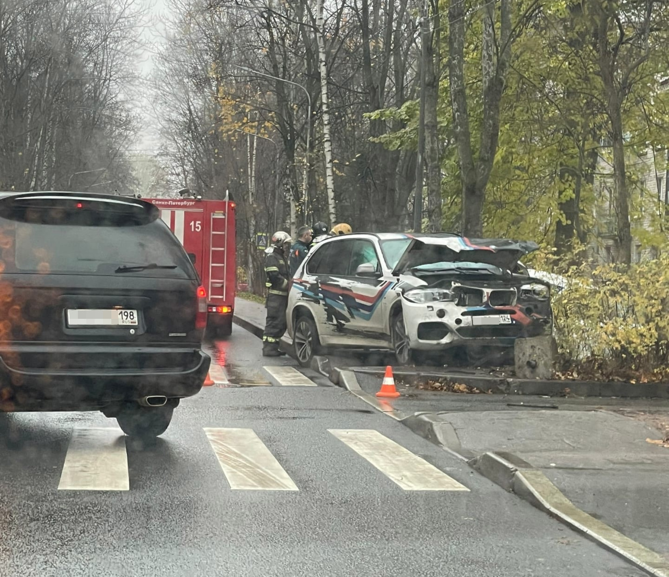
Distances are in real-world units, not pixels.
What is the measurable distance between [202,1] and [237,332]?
26.7 m

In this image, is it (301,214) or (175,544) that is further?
(301,214)

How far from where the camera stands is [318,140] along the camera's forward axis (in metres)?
34.0

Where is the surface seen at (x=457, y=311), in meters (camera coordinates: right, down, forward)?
(1.44, 0.27, 12.42)

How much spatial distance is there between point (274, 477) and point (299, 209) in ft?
87.9

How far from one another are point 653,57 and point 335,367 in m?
9.19

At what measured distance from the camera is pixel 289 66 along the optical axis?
118ft

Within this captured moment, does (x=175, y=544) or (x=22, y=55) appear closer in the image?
(x=175, y=544)

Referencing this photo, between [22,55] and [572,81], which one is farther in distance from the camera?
[22,55]

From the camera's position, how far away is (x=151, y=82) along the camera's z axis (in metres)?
58.9

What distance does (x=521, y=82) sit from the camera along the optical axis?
964 inches

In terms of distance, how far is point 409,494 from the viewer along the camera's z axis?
6840 millimetres

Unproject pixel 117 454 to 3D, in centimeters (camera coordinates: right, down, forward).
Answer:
(-156, 119, 757)

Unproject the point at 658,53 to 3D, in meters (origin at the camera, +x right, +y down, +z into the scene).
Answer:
(5.62, -4.09, 18.33)

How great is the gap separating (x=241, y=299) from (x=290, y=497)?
1238 inches

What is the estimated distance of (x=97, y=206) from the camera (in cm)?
737

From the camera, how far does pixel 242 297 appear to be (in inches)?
1554

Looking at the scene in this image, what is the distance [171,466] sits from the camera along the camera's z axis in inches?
288

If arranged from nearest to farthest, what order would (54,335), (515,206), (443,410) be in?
(54,335), (443,410), (515,206)

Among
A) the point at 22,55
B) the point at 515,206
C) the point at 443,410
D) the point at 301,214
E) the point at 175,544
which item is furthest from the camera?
the point at 22,55

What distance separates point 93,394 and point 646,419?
5575mm

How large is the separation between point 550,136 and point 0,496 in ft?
72.1

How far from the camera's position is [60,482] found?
259 inches
